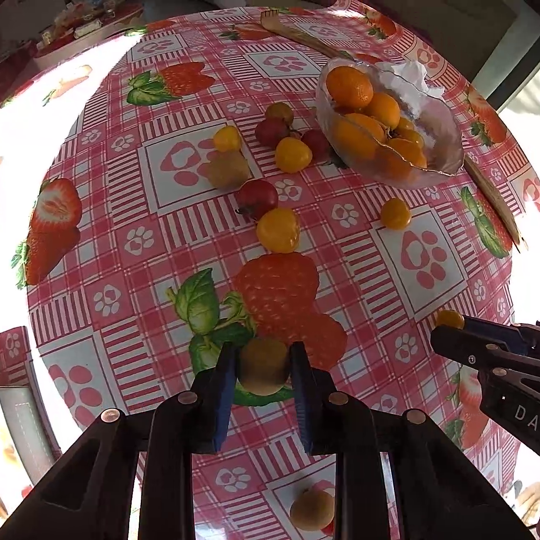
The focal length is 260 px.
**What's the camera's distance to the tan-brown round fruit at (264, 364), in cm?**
10.8 centimeters

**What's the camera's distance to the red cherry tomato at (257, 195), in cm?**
13.3 centimeters

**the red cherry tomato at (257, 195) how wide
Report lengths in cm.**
2.4 centimeters

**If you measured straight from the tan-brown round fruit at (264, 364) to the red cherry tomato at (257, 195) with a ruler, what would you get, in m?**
0.086 meters

